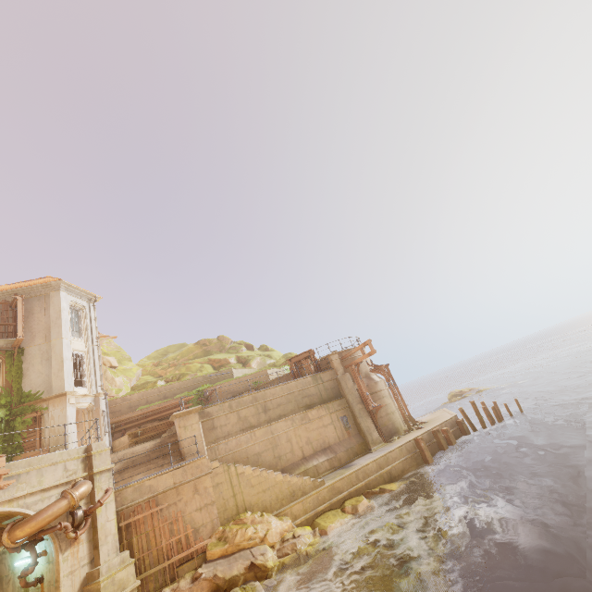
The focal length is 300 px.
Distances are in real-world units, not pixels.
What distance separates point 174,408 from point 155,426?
3204mm

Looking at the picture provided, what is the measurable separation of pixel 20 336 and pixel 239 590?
777 inches

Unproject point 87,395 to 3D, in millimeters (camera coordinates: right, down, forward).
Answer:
(-14633, 6976, 20766)

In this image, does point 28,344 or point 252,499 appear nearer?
point 252,499

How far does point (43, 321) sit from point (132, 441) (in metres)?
10.6

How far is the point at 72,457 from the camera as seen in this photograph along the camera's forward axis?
11.0m

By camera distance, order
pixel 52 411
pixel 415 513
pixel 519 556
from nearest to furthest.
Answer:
pixel 519 556 < pixel 415 513 < pixel 52 411

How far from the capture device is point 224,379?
2764 cm

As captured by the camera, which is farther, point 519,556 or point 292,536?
point 292,536

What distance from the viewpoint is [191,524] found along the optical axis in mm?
12312

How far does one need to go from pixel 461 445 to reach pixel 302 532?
41.7ft

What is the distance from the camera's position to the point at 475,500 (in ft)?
43.5

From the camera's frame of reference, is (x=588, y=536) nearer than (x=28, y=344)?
Yes

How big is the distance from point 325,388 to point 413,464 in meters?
6.99

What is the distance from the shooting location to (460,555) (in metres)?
9.11

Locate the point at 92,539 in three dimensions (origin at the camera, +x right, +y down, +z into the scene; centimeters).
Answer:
(-714, 857, 1041)

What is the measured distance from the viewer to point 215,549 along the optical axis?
1190cm

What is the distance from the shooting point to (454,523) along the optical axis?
38.8ft

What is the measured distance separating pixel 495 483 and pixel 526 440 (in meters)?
6.18

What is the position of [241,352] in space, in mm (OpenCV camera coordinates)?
(-7204, 7573, 39406)

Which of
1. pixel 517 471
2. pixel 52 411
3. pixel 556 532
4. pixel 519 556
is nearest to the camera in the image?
pixel 519 556

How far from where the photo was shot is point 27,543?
958 cm

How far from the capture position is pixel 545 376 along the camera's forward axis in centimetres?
3978
